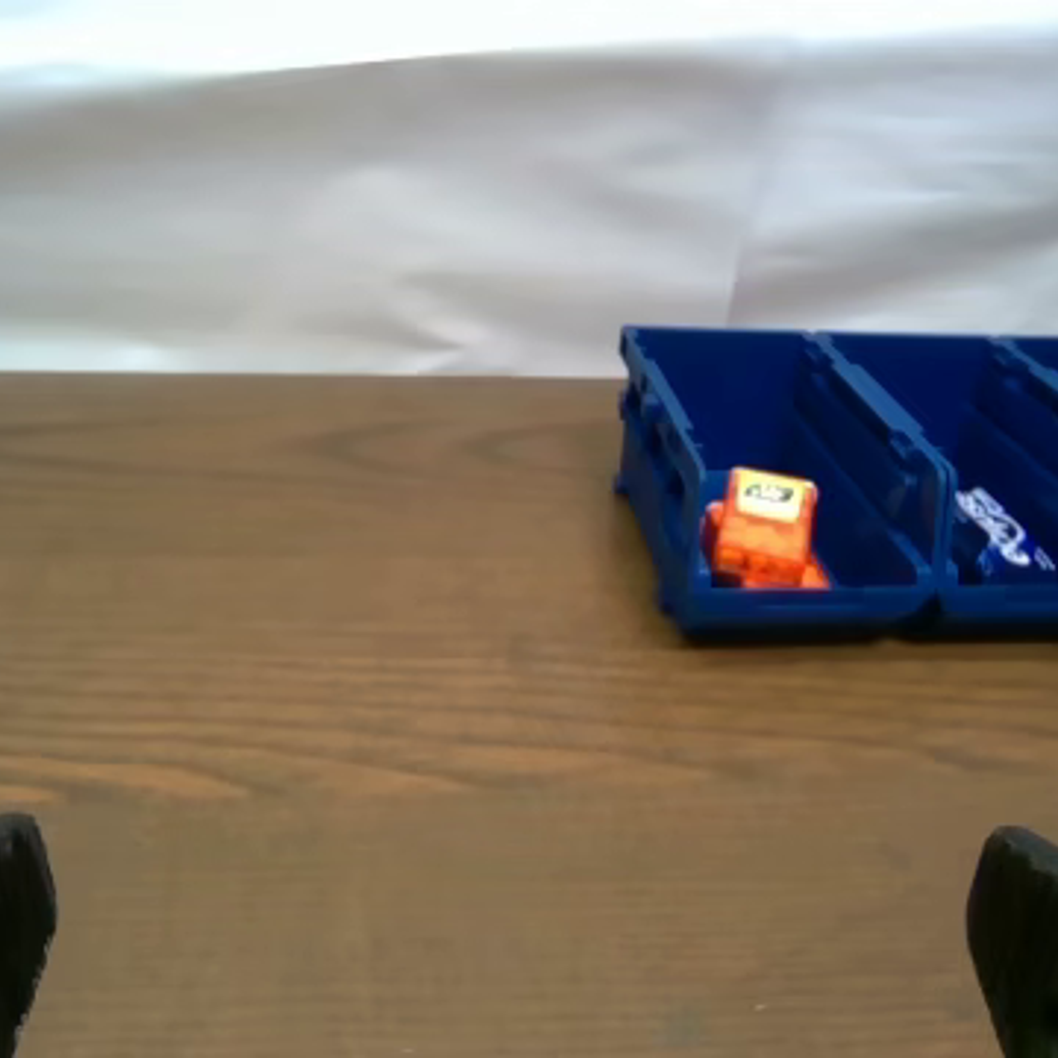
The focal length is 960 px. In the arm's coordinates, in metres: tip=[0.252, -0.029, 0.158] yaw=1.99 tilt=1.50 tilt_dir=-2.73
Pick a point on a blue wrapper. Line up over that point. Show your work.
Blue wrapper: at (997, 553)
Where the gripper would land: below the image
Error right in the image ≈ 0.204 m
Error up in the image ≈ 0.289 m
Image right, in the arm's axes = (cos(yaw), sin(yaw)) = (cos(1.99), sin(1.99)) = (-0.407, 0.913)
Image up, in the arm's axes = (-sin(yaw), cos(yaw)) = (-0.913, -0.407)
Move = error right × image right + error up × image up = 0.204 × (-0.407, 0.913) + 0.289 × (-0.913, -0.407) = (-0.347, 0.069) m
New position = tip + move = (0.252, -0.029) + (-0.347, 0.069) = (-0.095, 0.040) m
Distance to move = √((-0.347)² + 0.069²) = 0.354 m
Lined up before moving (within 0.02 m)? 0.354 ≥ 0.02, so no
